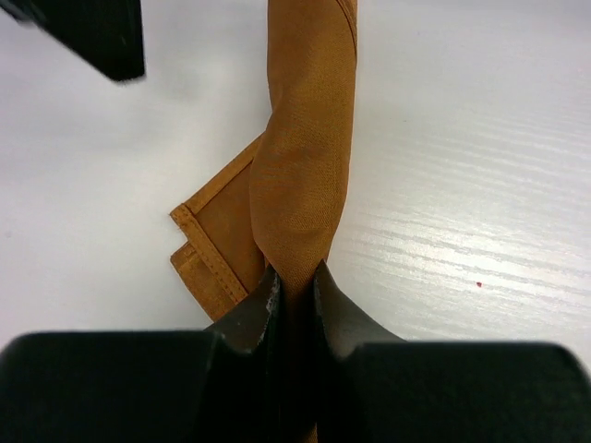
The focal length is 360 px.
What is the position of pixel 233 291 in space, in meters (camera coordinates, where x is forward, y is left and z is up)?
(0.160, 0.030, -0.030)

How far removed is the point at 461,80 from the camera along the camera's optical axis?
168mm

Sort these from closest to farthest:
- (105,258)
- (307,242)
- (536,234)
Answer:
(307,242) < (536,234) < (105,258)

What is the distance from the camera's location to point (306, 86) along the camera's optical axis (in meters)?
0.133

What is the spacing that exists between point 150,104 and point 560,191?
0.644 ft

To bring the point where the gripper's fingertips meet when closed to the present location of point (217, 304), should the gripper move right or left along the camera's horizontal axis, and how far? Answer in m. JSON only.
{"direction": "left", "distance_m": 0.035}

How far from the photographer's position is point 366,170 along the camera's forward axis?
165mm

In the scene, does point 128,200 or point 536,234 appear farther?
point 128,200

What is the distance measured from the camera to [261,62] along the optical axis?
0.182 meters

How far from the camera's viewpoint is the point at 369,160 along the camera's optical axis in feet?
0.544

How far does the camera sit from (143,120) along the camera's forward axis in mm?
184

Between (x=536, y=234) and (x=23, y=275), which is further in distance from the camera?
(x=23, y=275)

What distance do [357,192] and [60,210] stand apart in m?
0.147

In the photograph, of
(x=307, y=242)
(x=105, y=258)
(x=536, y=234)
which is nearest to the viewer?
(x=307, y=242)

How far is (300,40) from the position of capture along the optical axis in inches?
5.50

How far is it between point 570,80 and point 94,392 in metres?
0.207

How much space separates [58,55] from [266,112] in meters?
0.125

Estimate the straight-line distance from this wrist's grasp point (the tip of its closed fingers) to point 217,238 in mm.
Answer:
42

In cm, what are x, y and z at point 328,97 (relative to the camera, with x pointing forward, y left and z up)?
(13.4, -1.0, 4.7)

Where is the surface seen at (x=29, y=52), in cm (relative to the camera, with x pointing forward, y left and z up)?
(20.1, 15.2, 9.6)

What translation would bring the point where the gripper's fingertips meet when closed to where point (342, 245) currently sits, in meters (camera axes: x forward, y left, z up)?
(0.011, -0.020, 0.009)

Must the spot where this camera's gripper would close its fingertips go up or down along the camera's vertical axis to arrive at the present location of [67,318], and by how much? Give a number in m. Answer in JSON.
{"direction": "down", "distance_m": 0.026}

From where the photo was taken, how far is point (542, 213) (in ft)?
0.499

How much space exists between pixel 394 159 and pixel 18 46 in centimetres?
21.8

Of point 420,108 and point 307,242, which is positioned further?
point 420,108

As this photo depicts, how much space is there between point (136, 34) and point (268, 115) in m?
0.070

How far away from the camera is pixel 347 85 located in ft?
0.465
